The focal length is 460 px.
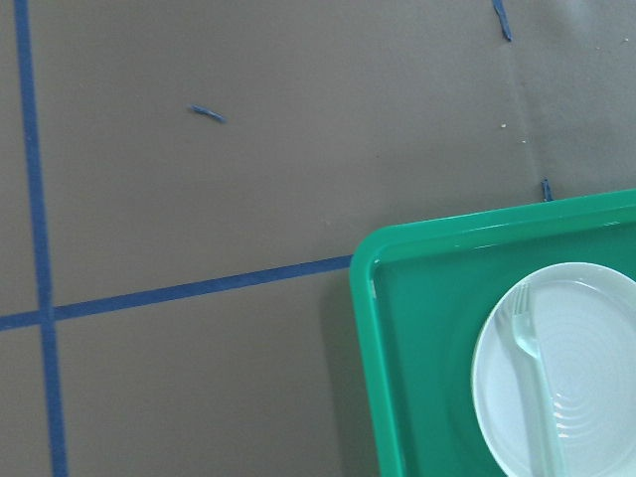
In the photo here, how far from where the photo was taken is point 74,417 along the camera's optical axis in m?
0.320

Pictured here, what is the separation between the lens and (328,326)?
1.171ft

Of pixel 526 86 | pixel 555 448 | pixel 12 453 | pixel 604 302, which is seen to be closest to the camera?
pixel 12 453

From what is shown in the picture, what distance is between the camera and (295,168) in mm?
373

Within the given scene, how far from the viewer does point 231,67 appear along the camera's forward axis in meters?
0.378

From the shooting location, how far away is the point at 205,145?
1.195 feet

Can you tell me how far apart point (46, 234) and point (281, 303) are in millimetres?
180

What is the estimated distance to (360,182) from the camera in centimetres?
37.9

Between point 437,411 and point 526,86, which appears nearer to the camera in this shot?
point 437,411

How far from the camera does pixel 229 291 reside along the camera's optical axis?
35.0 cm

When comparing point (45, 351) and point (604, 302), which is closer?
point (45, 351)

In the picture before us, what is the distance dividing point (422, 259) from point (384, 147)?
3.90 inches

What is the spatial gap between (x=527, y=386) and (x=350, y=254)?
6.75 inches

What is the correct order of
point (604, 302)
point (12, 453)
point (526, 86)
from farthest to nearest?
point (526, 86) > point (604, 302) > point (12, 453)

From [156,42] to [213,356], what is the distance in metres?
0.253

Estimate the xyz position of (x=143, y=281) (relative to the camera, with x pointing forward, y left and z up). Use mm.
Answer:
(341, 129, -31)

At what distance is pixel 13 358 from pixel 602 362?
447mm

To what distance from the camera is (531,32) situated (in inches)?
16.83

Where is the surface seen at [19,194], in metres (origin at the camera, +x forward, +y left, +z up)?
(0.337, 0.219, 0.034)

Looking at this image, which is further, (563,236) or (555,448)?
(563,236)

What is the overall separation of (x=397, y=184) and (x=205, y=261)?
0.168 m

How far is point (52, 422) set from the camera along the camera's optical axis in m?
0.317

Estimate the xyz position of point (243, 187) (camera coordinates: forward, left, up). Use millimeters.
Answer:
(364, 58, 42)
